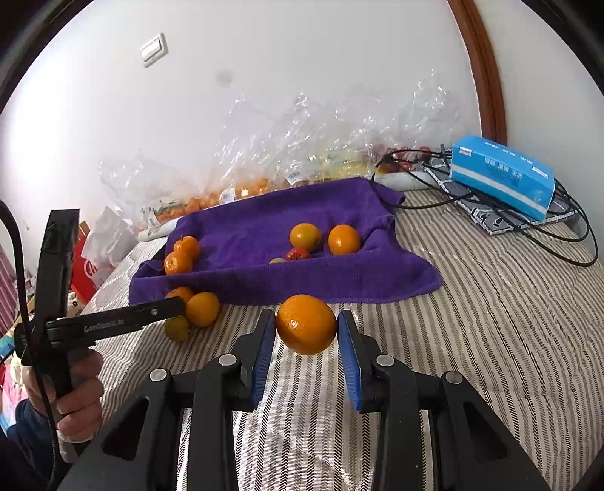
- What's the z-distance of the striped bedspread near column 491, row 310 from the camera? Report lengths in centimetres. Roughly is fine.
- 14 cm
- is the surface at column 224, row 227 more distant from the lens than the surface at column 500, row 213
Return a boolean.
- True
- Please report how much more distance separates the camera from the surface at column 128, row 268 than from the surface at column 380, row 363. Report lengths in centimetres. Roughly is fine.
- 33 cm
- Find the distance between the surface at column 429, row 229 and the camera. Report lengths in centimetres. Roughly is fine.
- 25 cm
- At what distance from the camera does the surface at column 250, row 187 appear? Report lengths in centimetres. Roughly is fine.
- 46 cm
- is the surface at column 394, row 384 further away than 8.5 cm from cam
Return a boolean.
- False
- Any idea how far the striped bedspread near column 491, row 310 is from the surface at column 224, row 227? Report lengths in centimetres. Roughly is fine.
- 40 cm
